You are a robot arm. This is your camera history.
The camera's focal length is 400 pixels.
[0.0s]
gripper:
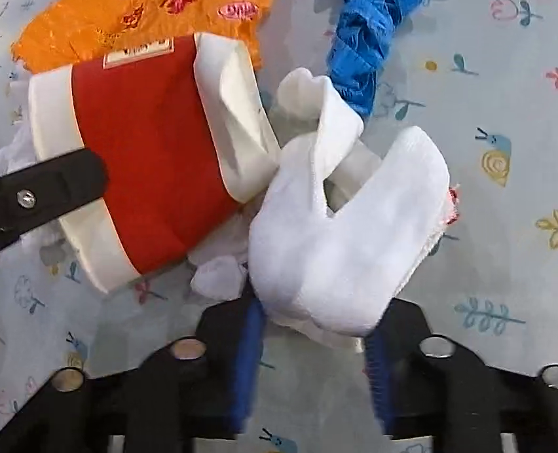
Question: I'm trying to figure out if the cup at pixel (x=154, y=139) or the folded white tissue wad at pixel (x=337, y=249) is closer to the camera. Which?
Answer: The folded white tissue wad is closer.

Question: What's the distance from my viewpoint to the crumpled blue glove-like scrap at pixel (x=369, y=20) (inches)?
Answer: Around 5.4 inches.

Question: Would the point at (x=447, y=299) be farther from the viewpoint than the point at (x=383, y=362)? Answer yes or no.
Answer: yes

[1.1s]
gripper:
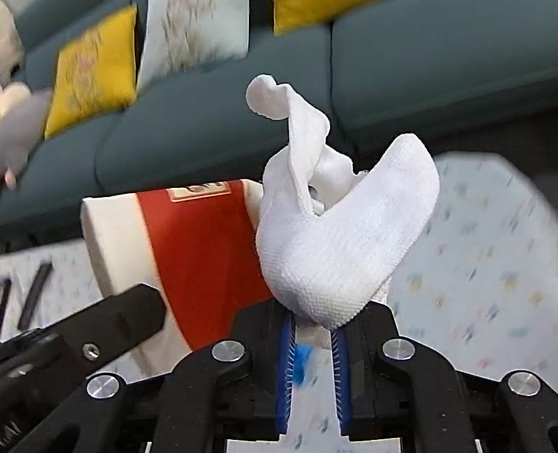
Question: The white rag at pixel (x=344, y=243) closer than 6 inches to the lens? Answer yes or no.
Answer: yes

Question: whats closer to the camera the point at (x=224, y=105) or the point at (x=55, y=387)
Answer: the point at (x=55, y=387)

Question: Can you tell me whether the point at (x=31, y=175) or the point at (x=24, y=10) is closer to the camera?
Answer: The point at (x=31, y=175) is closer to the camera.

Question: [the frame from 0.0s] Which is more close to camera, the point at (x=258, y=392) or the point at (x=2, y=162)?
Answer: The point at (x=258, y=392) is closer to the camera.

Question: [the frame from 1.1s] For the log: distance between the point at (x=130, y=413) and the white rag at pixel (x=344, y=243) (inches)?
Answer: About 2.4 inches.

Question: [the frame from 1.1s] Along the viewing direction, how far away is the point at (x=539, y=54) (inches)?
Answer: 26.2 inches.

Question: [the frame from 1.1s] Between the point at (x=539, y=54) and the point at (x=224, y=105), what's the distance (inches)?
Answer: 29.1 inches

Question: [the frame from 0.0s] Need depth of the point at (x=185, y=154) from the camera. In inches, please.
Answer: It's about 4.9 inches away.

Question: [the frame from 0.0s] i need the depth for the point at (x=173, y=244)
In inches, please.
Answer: Maybe 5.4 inches.

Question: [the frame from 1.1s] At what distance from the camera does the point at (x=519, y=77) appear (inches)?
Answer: 27.6 inches from the camera.

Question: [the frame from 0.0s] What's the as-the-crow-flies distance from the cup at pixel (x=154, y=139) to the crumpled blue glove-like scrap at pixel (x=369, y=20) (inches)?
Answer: I get 3.6 inches.

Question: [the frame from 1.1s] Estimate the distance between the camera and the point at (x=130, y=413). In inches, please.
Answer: Close to 2.8 inches.

